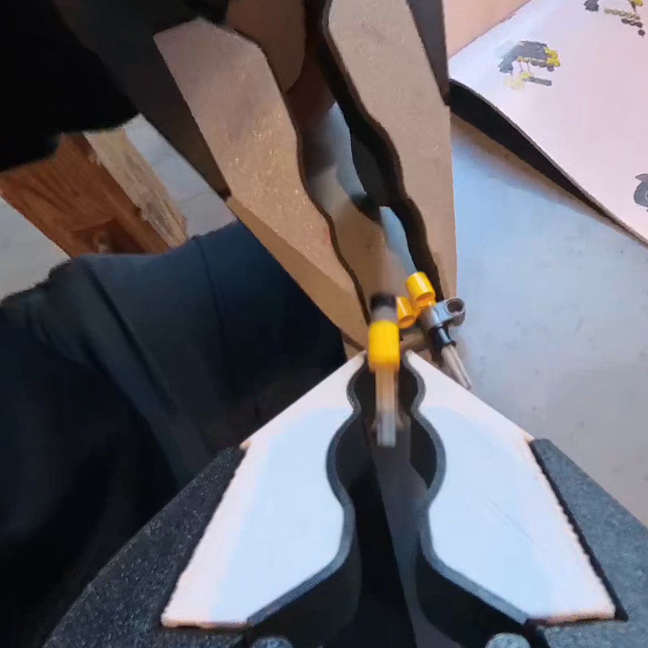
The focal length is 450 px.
distance from camera to the yellow-sleeved axle at (382, 348)?
A. 11 cm
B. 6 cm
Answer: A. 11 cm
please estimate depth for the spot at (238, 491)
A. 14 cm
B. 8 cm
Answer: B. 8 cm
Checking: how far is the spot at (456, 205) from my camera right now?
A. 9 cm
B. 19 cm
Answer: B. 19 cm
Of the spot at (200, 138) and the spot at (106, 251), which sits deeper in the scene?
A. the spot at (106, 251)
B. the spot at (200, 138)
Answer: A. the spot at (106, 251)
Estimate, in the real 3D scene, the distance from the yellow-sleeved axle at (382, 348) to the spot at (106, 251).
A. 101 cm
B. 150 cm
Answer: A. 101 cm
depth from camera for the spot at (401, 106)
A. 5 cm
B. 24 cm
C. 14 cm
D. 9 cm
Answer: C. 14 cm
depth of the spot at (597, 383)
A. 7 cm
B. 14 cm
Answer: B. 14 cm
